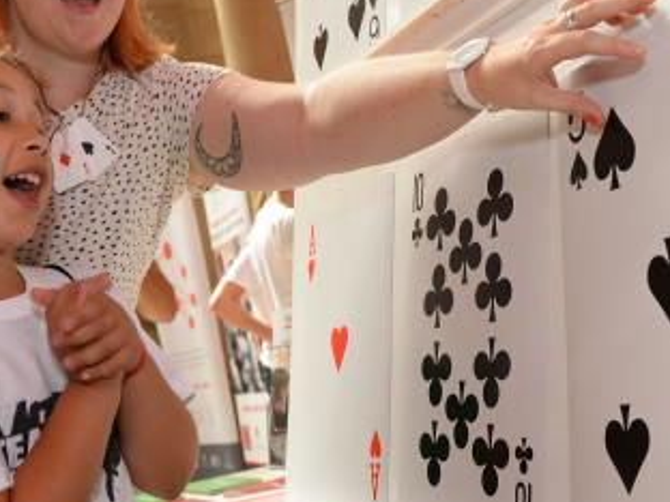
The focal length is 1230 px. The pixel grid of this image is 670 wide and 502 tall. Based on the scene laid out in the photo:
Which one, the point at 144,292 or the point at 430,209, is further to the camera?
the point at 144,292

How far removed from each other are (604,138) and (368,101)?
1.17 feet

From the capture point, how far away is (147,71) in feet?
5.99

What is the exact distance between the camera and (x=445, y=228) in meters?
1.54

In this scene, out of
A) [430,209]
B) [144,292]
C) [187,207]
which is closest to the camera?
[430,209]

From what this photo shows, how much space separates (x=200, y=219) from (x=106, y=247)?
290 inches

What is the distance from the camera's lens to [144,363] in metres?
1.43

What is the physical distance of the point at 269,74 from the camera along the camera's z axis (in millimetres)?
6089

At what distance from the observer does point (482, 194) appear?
1468 mm

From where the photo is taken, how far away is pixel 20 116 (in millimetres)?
1428

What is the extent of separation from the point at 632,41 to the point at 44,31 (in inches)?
35.1

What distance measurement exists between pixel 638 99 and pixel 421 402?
0.54 meters

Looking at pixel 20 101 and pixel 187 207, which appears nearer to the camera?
pixel 20 101

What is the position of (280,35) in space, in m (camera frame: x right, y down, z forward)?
(-0.28, -1.09, 6.19)

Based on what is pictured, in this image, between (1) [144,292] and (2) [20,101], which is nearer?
(2) [20,101]

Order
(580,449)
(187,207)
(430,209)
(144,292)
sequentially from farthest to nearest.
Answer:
1. (187,207)
2. (144,292)
3. (430,209)
4. (580,449)

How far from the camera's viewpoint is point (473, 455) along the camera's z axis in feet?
4.70

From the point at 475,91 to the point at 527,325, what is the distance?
0.26 meters

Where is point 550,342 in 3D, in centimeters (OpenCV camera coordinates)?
(23, 10, 131)

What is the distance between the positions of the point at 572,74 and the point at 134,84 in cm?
74

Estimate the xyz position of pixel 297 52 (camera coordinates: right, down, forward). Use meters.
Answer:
(-0.07, -0.35, 2.15)

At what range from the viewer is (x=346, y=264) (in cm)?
186

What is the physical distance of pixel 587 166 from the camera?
1278 mm
